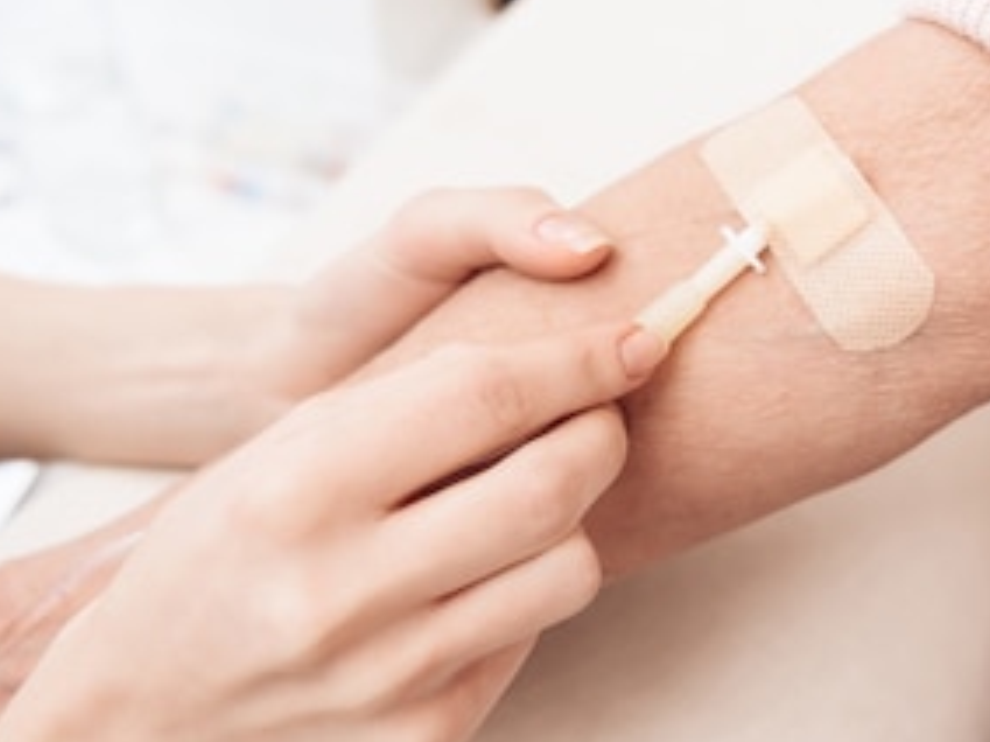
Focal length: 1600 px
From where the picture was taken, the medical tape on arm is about 34.6 cm away.
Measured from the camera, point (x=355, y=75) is 73.9 cm away.
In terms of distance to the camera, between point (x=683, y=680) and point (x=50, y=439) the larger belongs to point (x=50, y=439).
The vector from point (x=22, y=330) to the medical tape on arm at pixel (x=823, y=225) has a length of 24.1 cm.
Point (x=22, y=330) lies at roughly 45.4 cm from the camera.
